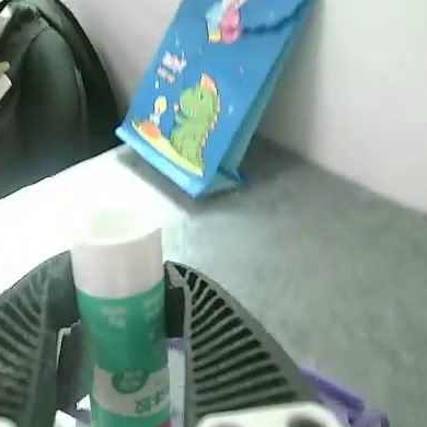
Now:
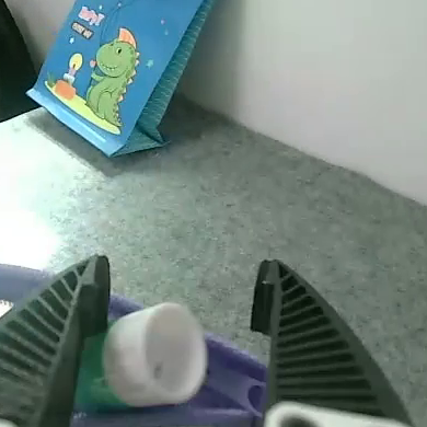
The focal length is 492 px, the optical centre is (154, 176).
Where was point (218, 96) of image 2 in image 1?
[294, 136]
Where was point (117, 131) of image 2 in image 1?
[200, 173]
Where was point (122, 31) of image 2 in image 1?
[203, 77]
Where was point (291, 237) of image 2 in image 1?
[368, 282]
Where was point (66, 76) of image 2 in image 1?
[151, 117]
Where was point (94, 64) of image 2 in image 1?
[178, 108]
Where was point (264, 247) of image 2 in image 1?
[339, 293]
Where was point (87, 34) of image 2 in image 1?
[170, 79]
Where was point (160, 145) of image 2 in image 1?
[240, 185]
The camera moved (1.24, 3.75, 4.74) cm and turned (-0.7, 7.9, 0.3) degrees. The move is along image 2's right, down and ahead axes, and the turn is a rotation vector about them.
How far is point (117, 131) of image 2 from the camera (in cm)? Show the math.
Match in image 1: (200, 173)
Lens distortion: small
Without the rotation = (200, 173) rotated by (0.7, -7.9, -0.3) degrees = (132, 167)
Disparity in y = 167 - 131 = 36 px
Pixels from centre = 167 - 176 = -9 px
Depth = (focal length * move down - pixels from centre * move ahead) / disparity = (492 * 3.75 - (-9) * 4.74) / 36 = (1845 - (-42.66)) / 36 = 1887.66 / 36 = 52.4 cm
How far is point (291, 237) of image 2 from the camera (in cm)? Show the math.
Match in image 1: (368, 282)
Lens distortion: small
Without the rotation = (368, 282) rotated by (0.7, -7.9, -0.3) degrees = (292, 270)
Disparity in y = 270 - 237 = 33 px
Pixels from centre = 270 - 176 = 94 px
Depth = (focal length * move down - pixels from centre * move ahead) / disparity = (492 * 3.75 - 94 * 4.74) / 33 = (1845 - 445.56) / 33 = 1399.44 / 33 = 42.4 cm
